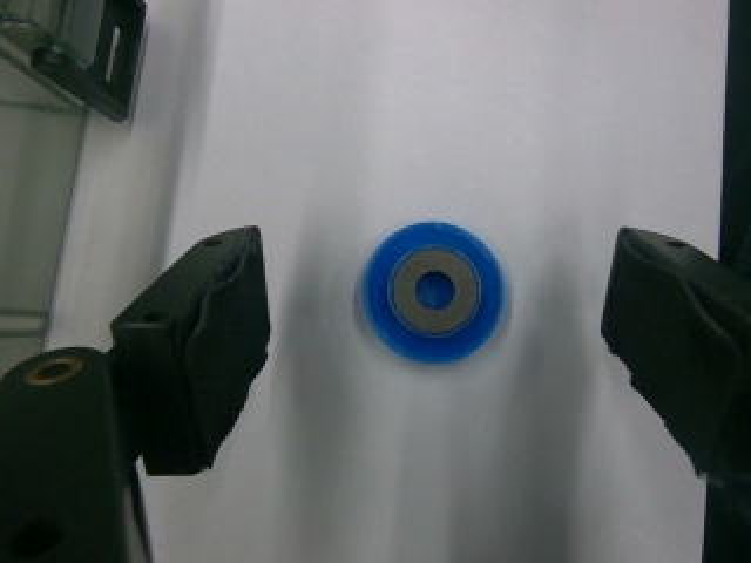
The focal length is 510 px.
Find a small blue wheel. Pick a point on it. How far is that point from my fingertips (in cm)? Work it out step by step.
Where the fingertips would meet: at (450, 310), depth ~ 11.2 cm
Small blue wheel: at (432, 282), depth ~ 10.6 cm
Ahead = object depth - fingertip depth = 10.6 - 11.2 = -0.6 cm
Right of the fingertips ~ -0.4 cm
Down from the fingertips ~ -0.6 cm
Straight-line distance = sqrt(ahead**2 + right**2 + down**2) = sqrt((-0.6)**2 + (-0.4)**2 + (-0.6)**2) = 0.9 cm
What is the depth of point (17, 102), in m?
0.09
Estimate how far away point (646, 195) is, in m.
0.12
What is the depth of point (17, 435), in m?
0.05
